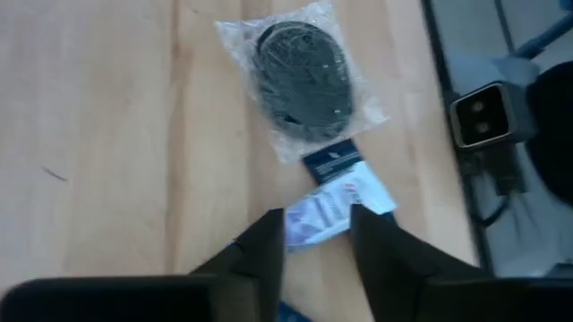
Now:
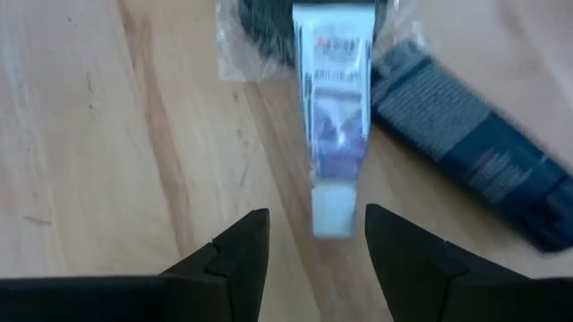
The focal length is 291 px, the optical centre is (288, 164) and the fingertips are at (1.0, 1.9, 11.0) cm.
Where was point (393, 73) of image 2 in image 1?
[340, 158]
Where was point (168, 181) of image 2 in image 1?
[173, 179]
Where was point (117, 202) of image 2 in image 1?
[127, 182]
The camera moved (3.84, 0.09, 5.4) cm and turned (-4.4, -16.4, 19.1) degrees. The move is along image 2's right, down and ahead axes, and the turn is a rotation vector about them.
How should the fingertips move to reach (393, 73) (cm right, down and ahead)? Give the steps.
Same point in image 1: (340, 158)
Lens distortion: small
With the camera's turn undone = (340, 158) rotated by (4.4, 16.4, -19.1) degrees = (423, 101)
Parallax in x = 423 − 393 = 30 px
Pixels from centre = 423 − 288 = 135 px
Depth = (focal length × move right − pixels from centre × move ahead) / parallax = (291 × 3.84 − 135 × 5.4) / 30 = (1117.44 − 729) / 30 = 388.44 / 30 = 12.9 cm
Right of the camera = (x − centre x) × depth / focal length = (393 − 288) × 12.9 / 291 = 4.7 cm
Down from the camera = (y − centre y) × depth / focal length = (73 − 164) × 12.9 / 291 = -4.0 cm
From the fingertips = (right, down, depth) − fingertips = (4.7, -4.0, 12.9) − (1.0, 1.9, 11.0) = (3.7, -5.9, 1.9) cm
Between the fingers? no
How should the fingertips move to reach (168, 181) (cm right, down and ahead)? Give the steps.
Same point in image 1: (173, 179)
Lens distortion: small
With the camera's turn undone = (173, 179) rotated by (4.4, 16.4, -19.1) degrees = (267, 178)
Parallax in x = 267 − 168 = 99 px
Pixels from centre = 267 − 288 = -21 px
Depth = (focal length × move right − pixels from centre × move ahead) / parallax = (291 × 3.84 − (-21) × 5.4) / 99 = (1117.44 − (-113.4)) / 99 = 1230.84 / 99 = 12.4 cm
Right of the camera = (x − centre x) × depth / focal length = (168 − 288) × 12.4 / 291 = -5.1 cm
Down from the camera = (y − centre y) × depth / focal length = (181 − 164) × 12.4 / 291 = 0.7 cm
From the fingertips = (right, down, depth) − fingertips = (-5.1, 0.7, 12.4) − (1.0, 1.9, 11.0) = (-6.1, -1.2, 1.4) cm
Between the fingers? no
